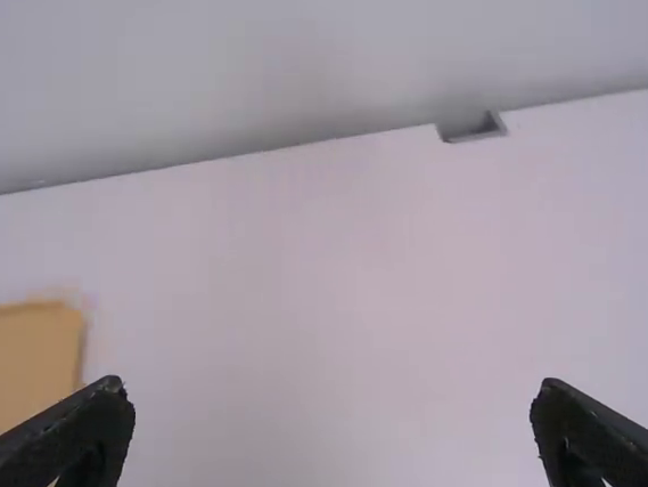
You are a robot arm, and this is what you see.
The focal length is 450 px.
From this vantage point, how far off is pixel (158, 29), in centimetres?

35 cm.

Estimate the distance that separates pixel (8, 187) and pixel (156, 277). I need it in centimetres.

22 cm.

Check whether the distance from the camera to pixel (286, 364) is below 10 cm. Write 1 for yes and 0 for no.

0

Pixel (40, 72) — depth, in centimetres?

36 cm.

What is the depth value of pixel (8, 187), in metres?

0.45 m.

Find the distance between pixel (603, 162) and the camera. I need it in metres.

0.40 m.

